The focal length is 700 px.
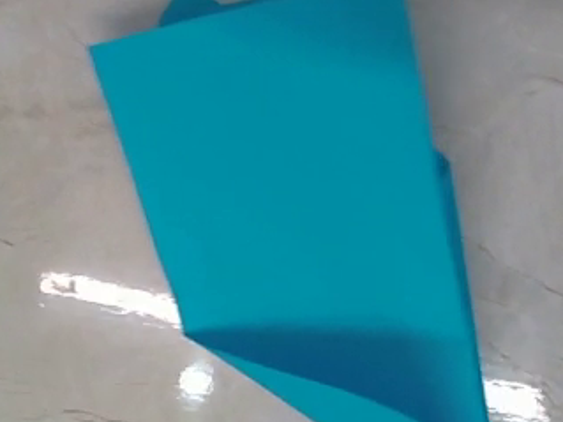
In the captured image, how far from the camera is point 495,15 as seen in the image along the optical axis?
0.197 m

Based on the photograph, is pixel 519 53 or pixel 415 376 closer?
pixel 519 53

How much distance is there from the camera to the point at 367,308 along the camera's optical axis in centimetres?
21.9

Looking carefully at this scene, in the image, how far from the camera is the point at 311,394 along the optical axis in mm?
232

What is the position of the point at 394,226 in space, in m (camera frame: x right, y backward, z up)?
(0.033, -0.211, -0.005)

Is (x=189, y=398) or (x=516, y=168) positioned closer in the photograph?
(x=516, y=168)

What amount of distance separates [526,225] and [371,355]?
0.202 ft

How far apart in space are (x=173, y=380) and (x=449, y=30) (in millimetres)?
145

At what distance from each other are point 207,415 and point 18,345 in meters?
0.075

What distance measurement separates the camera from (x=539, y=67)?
0.652 feet

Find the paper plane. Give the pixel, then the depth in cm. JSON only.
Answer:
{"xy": [288, 219], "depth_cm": 21.7}

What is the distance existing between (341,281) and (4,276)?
0.121 m

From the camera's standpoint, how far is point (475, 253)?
0.214 metres

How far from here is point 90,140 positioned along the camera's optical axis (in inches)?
8.86

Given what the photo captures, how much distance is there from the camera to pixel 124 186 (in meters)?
0.227

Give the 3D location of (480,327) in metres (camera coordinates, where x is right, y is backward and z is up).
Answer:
(0.061, -0.219, -0.036)

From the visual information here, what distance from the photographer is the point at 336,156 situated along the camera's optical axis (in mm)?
209

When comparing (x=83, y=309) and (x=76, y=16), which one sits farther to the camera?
(x=83, y=309)
